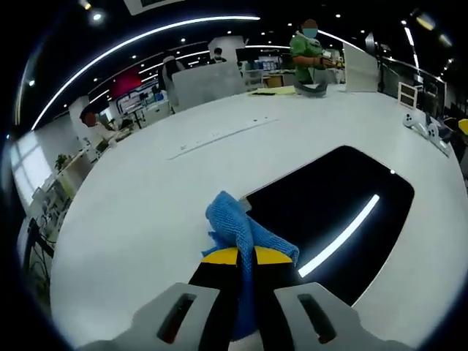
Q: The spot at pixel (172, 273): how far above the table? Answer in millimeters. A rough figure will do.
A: 0 mm
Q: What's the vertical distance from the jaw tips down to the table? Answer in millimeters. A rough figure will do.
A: 19 mm
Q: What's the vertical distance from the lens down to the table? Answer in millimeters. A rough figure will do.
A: 134 mm
